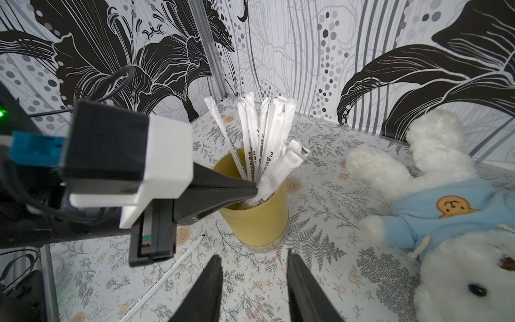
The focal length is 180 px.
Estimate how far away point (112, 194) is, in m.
0.083
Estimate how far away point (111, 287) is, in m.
0.351
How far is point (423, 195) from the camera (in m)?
0.266
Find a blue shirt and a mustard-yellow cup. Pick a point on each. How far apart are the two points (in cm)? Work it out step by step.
Blue shirt: pixel (449, 210), depth: about 23.7 cm
Mustard-yellow cup: pixel (258, 225), depth: about 25.2 cm
Difference across the image: about 25.3 cm
Depth difference = 25.2 - 23.7 = 1.5 cm
Distance = sqrt(difference across the image^2 + depth difference^2) = sqrt(25.3^2 + 1.5^2) = 25.3 cm
